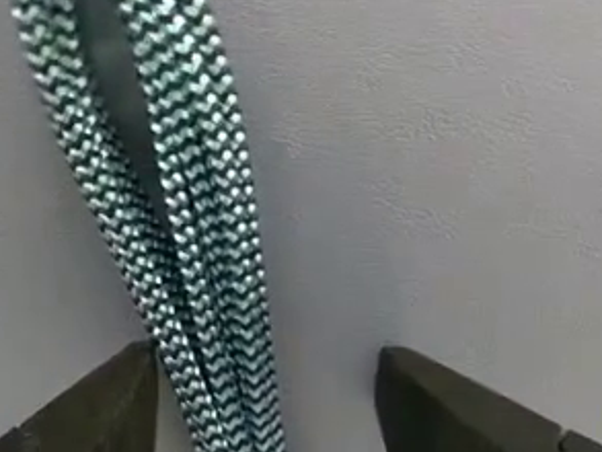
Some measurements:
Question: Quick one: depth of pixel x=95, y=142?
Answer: 3.5 inches

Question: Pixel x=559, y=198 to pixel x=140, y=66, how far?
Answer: 2.5 inches

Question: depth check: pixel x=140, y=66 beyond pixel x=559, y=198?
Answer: nope

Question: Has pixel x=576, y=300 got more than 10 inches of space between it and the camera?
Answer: nope

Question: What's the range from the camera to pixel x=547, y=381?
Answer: 4.5 inches

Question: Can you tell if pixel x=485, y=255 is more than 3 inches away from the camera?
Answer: yep

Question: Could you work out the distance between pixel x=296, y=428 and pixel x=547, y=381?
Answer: 1.7 inches

